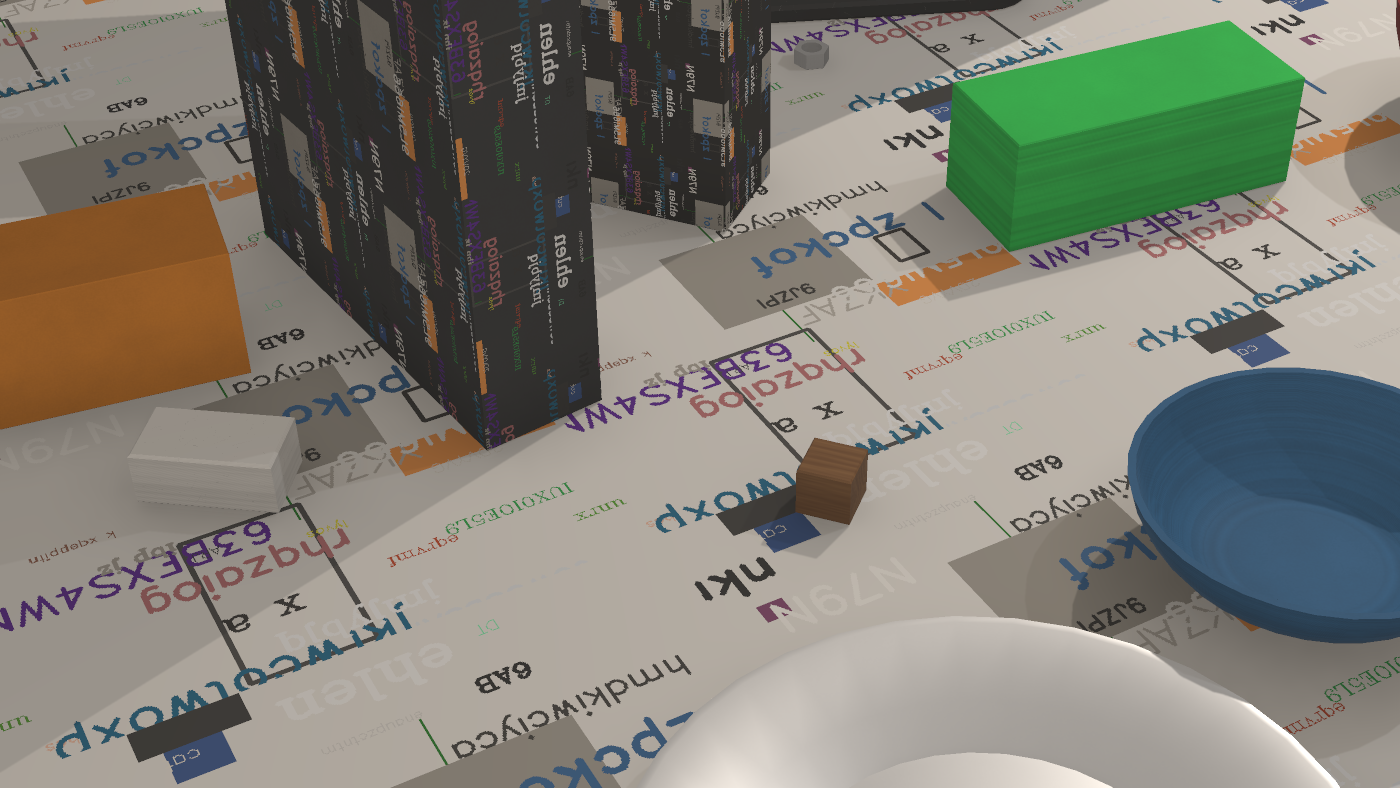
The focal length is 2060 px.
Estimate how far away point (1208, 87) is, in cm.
92.7
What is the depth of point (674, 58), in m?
0.90
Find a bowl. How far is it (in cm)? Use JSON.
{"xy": [1279, 499], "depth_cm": 78.3}
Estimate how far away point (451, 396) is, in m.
0.83
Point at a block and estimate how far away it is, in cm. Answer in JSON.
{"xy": [1121, 133], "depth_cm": 90.9}
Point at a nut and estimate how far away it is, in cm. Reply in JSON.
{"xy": [811, 54], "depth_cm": 105.4}
